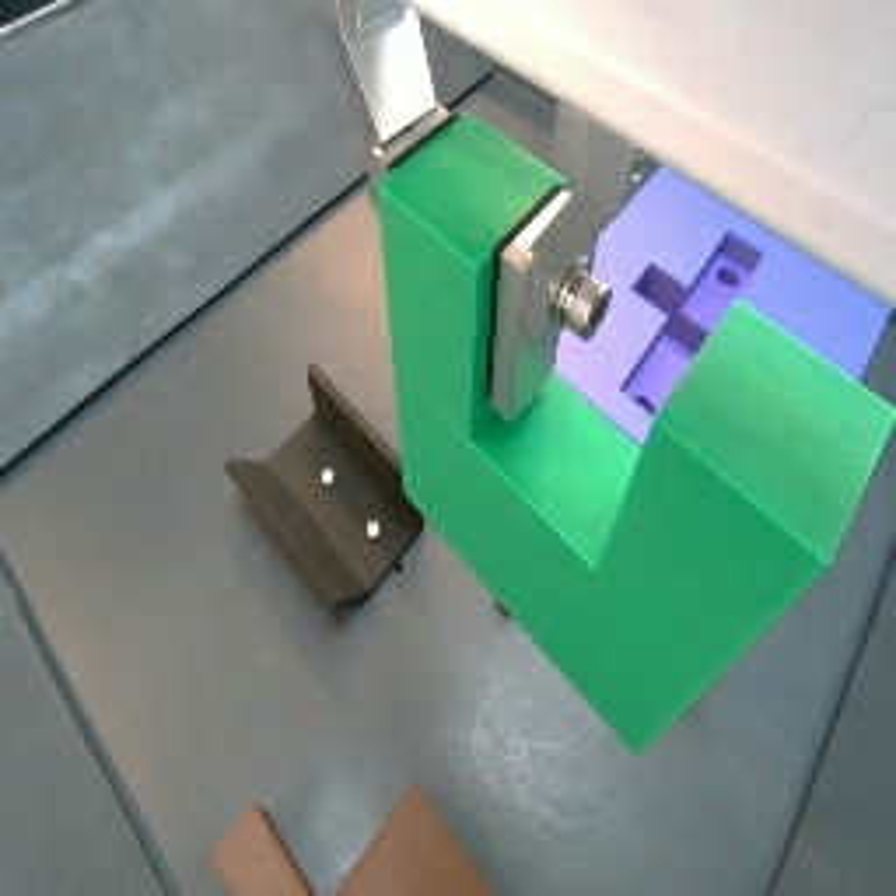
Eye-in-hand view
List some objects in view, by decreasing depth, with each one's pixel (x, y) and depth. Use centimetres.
1. purple block: [677, 257]; 46.4 cm
2. black plastic bracket: [334, 502]; 41.8 cm

